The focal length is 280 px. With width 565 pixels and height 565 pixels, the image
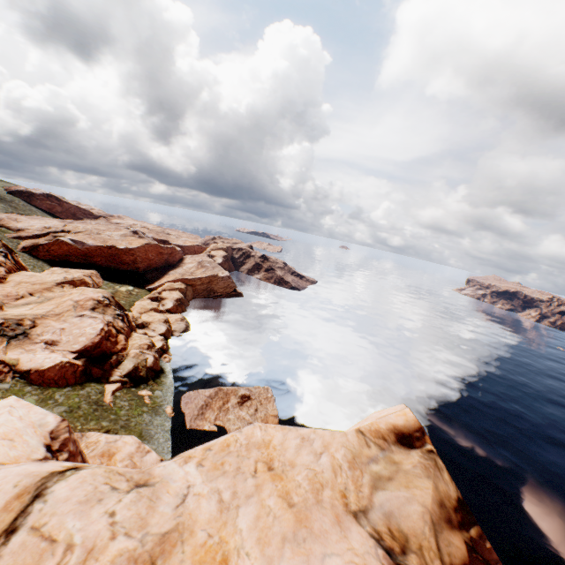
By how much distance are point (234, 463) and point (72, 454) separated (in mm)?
7573

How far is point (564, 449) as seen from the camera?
47.3 metres

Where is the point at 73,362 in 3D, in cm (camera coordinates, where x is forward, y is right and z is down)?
(3459, -2557, 978)

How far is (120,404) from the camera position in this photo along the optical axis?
34.2 metres

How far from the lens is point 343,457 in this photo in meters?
10.9

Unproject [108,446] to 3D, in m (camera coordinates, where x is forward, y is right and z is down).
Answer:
(23.48, -14.49, 13.61)

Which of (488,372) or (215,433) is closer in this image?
(215,433)

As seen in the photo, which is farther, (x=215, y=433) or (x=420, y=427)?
(x=215, y=433)

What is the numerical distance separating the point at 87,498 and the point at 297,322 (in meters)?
71.4

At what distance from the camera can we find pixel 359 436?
12.1m

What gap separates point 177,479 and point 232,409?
107 feet

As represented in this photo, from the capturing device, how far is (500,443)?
45.3m

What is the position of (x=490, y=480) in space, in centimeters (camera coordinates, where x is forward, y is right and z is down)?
(3744, 2755, 2626)

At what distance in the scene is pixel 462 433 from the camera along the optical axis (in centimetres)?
4594

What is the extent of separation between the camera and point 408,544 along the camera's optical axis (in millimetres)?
8688

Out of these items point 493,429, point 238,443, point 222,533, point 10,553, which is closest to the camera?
point 10,553

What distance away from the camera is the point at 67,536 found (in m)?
6.22

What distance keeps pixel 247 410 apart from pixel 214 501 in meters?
33.2

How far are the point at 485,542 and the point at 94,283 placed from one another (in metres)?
71.2

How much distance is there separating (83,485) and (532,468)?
58.1 m

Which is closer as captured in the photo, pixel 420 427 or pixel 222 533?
pixel 222 533

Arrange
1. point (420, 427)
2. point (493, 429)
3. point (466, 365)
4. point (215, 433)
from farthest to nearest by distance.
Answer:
point (466, 365)
point (493, 429)
point (215, 433)
point (420, 427)

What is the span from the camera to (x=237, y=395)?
40750 millimetres
